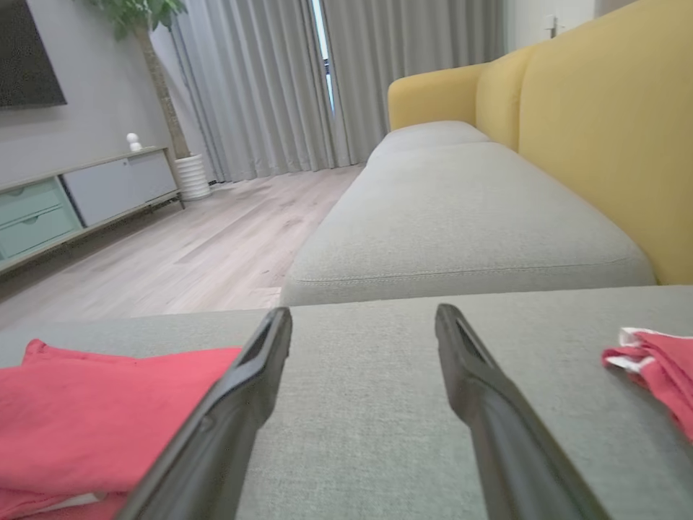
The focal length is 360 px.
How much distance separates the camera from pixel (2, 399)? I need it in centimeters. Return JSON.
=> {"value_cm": 23.0}
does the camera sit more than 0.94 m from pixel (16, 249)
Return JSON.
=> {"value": true}
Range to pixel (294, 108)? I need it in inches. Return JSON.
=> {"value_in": 139.1}
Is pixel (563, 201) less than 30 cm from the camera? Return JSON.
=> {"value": false}
